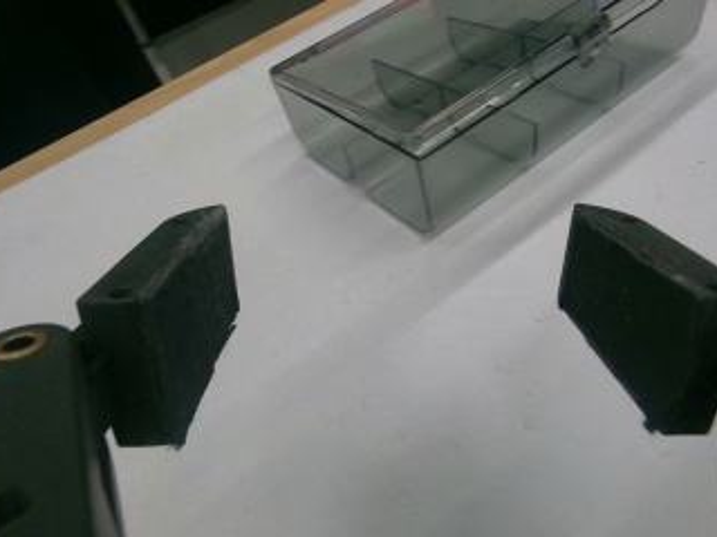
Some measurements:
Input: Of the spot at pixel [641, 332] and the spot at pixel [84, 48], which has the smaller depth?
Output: The spot at pixel [641, 332]
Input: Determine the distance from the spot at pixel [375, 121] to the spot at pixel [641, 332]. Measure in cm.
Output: 14.3 centimeters
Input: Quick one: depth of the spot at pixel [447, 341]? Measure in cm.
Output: 17.8 centimeters
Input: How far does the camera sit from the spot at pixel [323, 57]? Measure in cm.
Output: 26.0 centimeters
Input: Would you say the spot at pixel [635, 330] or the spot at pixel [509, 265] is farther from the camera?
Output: The spot at pixel [509, 265]
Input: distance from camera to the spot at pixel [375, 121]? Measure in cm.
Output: 19.9 centimeters
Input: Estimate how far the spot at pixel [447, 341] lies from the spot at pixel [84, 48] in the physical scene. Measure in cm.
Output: 158.3 centimeters
